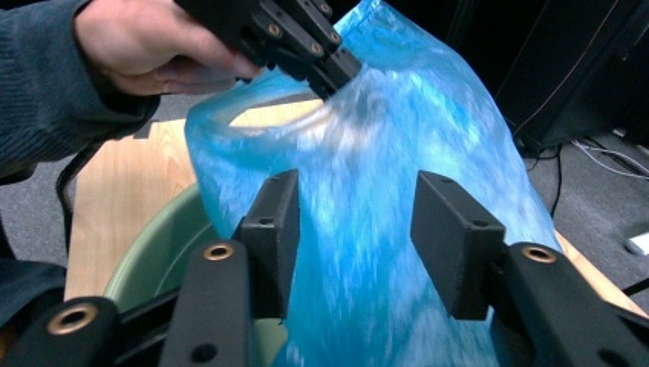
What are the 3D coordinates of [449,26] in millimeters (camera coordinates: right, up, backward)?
(547, 683, -1444)

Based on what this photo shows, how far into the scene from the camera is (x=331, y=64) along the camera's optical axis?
0.585 feet

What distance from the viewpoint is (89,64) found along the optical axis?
205 millimetres

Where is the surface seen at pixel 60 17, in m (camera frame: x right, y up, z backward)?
(-0.151, 0.095, -0.190)

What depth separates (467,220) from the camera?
7.2 cm

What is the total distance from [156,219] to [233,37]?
10.1cm

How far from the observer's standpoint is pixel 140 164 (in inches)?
18.75

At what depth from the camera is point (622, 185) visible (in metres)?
1.53

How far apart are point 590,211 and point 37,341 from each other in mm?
1780

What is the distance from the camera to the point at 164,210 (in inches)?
7.13

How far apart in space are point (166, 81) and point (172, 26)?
56mm

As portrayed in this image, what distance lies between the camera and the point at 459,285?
0.244 feet

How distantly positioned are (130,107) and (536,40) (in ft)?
4.89

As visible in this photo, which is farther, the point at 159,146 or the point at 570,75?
the point at 570,75

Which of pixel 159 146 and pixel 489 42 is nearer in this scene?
pixel 159 146

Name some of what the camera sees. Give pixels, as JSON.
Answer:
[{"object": "blue film", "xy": [368, 153]}]

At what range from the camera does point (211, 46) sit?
16.2 cm

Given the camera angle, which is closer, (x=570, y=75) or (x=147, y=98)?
(x=147, y=98)
